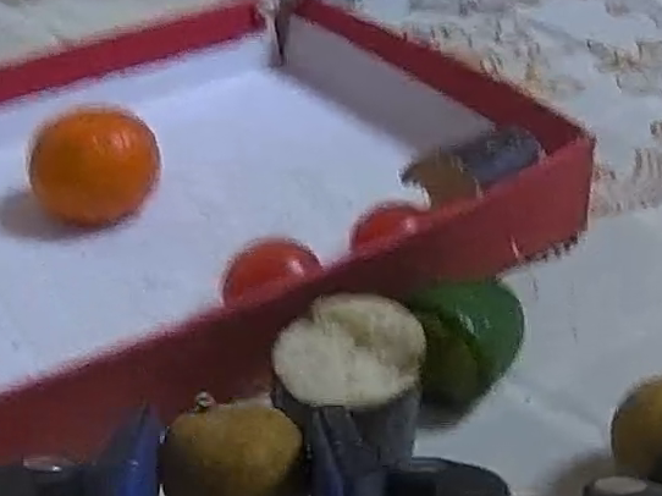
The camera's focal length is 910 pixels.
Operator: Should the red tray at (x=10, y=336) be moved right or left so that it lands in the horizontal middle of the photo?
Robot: right
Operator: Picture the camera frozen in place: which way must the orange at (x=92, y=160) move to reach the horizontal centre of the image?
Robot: right
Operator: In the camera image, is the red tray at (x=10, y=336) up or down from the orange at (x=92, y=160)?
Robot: down
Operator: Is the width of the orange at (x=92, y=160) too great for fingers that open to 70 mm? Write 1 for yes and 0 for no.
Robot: 0
